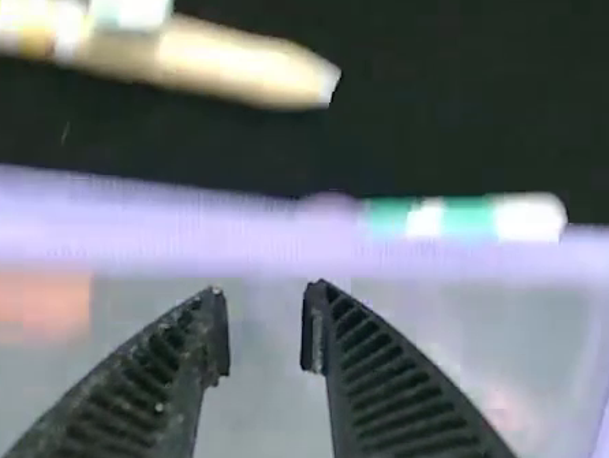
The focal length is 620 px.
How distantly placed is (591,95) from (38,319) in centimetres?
18.0

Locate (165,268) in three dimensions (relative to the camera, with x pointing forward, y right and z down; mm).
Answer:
(167, -38, 11)

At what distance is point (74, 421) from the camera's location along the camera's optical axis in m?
0.092

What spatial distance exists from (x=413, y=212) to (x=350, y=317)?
0.242 ft

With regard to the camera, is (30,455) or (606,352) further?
(606,352)

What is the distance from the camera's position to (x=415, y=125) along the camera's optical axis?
0.611ft

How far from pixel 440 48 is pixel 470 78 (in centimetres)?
1.3

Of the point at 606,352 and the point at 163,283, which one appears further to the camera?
the point at 606,352

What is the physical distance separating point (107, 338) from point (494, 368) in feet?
0.405

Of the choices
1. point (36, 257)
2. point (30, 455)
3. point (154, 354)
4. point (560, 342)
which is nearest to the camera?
point (30, 455)

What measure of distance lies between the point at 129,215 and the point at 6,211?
0.098ft

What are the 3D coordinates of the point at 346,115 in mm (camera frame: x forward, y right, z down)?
(179, 12, -33)

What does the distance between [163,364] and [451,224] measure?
112 mm

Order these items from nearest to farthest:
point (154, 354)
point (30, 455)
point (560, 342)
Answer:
point (30, 455) < point (154, 354) < point (560, 342)

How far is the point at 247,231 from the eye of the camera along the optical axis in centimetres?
17.3

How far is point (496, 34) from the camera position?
0.624ft

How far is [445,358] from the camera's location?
20.1 cm

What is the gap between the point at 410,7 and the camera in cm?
18.0

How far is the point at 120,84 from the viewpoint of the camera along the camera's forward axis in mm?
158

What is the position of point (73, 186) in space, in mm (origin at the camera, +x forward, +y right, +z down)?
(158, -60, -11)

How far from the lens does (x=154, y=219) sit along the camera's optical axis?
16.5 centimetres

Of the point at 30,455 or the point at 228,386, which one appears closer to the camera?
the point at 30,455

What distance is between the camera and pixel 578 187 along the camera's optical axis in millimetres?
208
